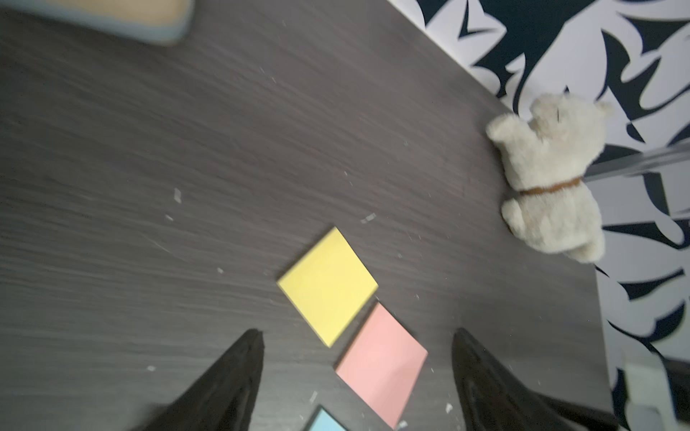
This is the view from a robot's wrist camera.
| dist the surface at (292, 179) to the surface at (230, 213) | 0.07 metres |
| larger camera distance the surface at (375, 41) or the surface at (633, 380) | the surface at (633, 380) |
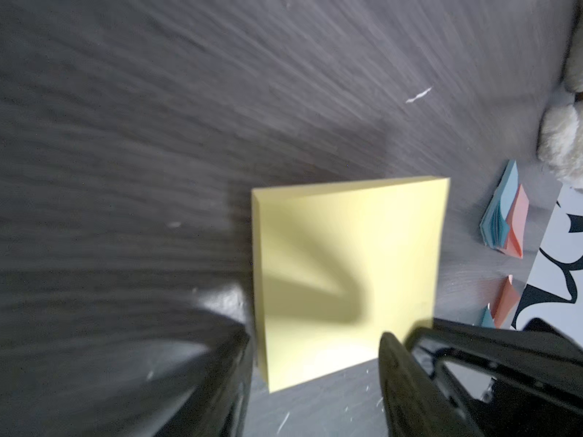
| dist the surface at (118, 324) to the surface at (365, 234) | 0.08 metres |
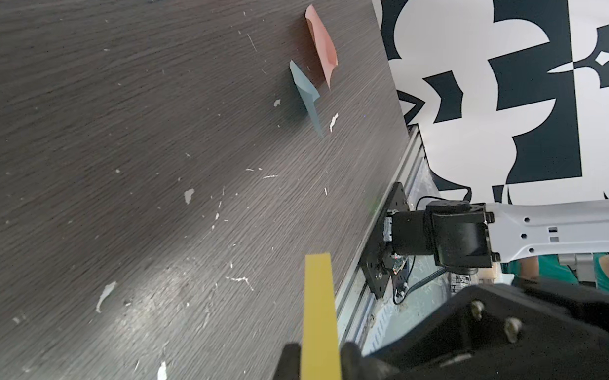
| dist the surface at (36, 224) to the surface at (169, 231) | 0.07 metres |
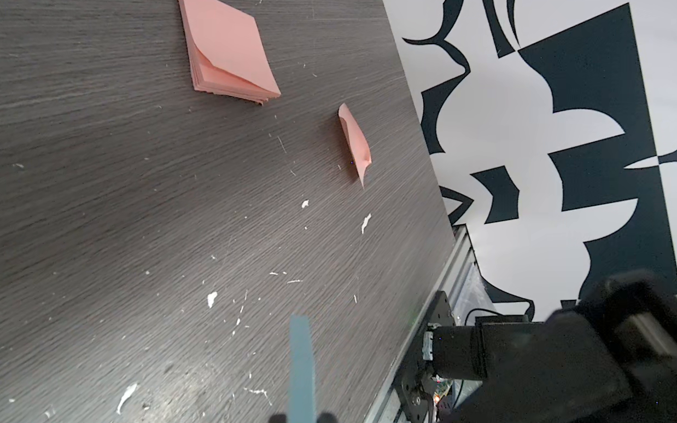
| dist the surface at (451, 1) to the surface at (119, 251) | 0.64 metres |
